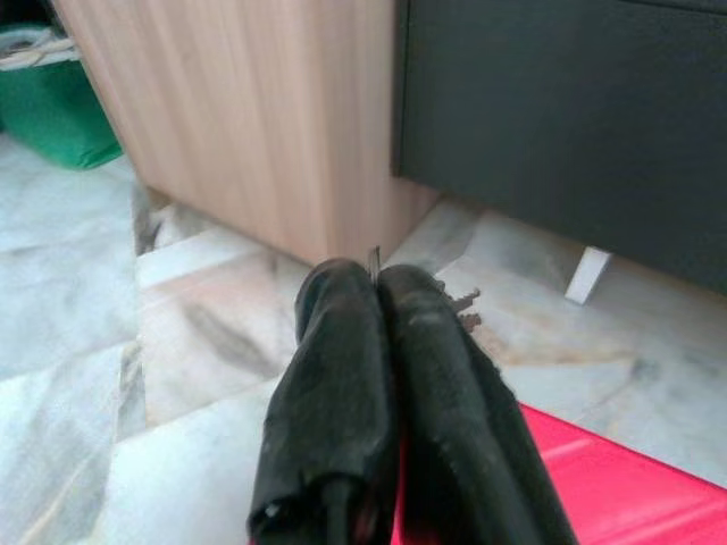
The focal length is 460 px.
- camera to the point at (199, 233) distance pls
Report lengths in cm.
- 104.0 cm.
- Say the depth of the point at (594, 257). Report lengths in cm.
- 77.5 cm.
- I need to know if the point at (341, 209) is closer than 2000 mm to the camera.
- Yes.
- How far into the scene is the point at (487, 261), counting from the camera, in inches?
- 37.4 in.
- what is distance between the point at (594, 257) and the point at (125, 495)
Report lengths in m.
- 0.832 m.
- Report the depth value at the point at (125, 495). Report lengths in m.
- 0.663 m.
